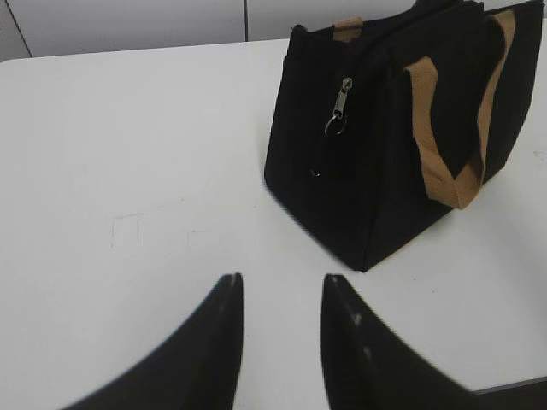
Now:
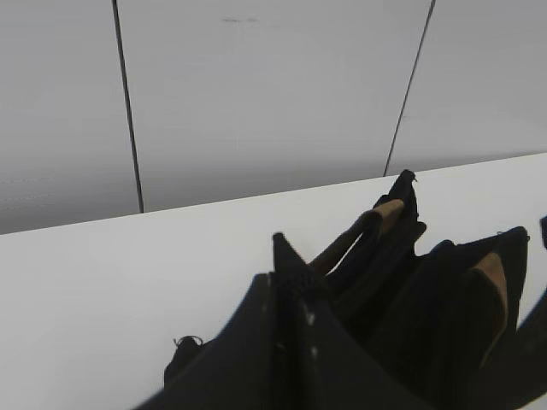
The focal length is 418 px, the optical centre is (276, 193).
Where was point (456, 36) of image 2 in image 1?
out of view
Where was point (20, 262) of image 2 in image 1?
[204, 62]
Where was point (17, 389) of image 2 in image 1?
[213, 126]
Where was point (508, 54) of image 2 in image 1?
out of view
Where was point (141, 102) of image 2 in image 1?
out of view
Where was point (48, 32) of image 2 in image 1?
out of view
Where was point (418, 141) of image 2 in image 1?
out of view
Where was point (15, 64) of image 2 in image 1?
out of view
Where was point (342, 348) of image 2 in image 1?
on the gripper
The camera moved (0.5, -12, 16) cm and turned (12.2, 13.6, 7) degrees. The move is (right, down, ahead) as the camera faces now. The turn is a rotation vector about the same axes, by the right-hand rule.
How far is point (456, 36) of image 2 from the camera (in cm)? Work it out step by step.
Match in image 1: out of view, so can't triangulate
Depth by eye ≈ 61.0 cm
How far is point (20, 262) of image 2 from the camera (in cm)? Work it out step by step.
Match in image 1: (204, 62)
Lens distortion: small
Without the rotation = (204, 62) rotated by (-12.2, -13.6, -7) degrees = (90, 165)
Parallax in y = 165 - 262 = -97 px
Pixels from centre = 165 - 193 = -28 px
Depth = (focal length · move down - pixels from centre · move ahead) / parallax = (418 · (-12) - (-28) · 16) / (-97) = (-5016 - (-448)) / (-97) = -4568 / (-97) = 47.1 cm
